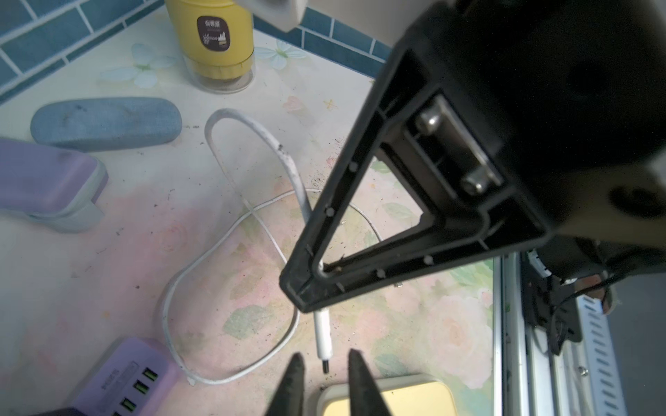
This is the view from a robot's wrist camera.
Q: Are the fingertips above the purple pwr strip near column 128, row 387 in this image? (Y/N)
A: Y
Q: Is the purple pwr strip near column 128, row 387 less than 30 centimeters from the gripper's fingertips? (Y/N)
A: Y
